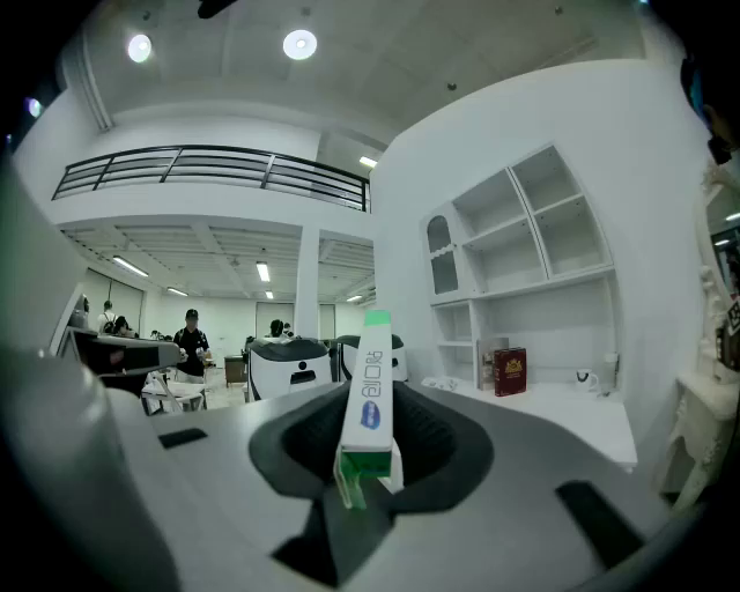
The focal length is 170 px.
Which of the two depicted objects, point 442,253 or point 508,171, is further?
point 442,253

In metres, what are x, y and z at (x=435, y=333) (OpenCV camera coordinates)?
(0.416, 0.252, 1.117)

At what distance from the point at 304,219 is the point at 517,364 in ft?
8.093

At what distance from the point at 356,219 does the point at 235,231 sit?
2000 millimetres

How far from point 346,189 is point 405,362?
284.6 cm

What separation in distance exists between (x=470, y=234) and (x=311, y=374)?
1416 mm

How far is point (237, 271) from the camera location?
12.082 ft

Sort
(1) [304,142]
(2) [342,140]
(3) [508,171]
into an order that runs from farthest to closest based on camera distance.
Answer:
(2) [342,140], (1) [304,142], (3) [508,171]

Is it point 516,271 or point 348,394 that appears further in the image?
point 516,271

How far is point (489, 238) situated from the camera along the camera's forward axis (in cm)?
86.9

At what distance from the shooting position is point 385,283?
2192 mm

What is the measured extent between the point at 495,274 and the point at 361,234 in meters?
1.879

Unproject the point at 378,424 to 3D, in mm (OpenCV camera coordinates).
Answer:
(3, 65, 77)

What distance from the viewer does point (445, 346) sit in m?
1.135

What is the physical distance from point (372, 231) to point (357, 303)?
410.1 cm

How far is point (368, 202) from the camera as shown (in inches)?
113.09

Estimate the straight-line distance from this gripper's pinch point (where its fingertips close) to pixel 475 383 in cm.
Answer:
102.3

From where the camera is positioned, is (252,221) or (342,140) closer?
(252,221)

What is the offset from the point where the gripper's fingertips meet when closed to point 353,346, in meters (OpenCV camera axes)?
(-0.154, 0.356, 1.272)

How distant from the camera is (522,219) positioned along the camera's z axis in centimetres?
66.0

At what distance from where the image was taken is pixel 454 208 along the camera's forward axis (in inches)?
40.10

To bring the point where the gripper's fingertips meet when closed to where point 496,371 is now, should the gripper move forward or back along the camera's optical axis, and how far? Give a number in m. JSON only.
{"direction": "forward", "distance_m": 0.608}

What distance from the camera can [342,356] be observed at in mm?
1450

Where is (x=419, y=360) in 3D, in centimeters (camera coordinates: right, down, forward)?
(43.9, 61.5, 158.4)

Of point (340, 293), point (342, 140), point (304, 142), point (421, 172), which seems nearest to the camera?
point (421, 172)

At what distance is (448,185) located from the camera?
4.301 ft

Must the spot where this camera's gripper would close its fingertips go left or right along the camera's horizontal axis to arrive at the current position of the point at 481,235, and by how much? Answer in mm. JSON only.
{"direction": "right", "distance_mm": 608}
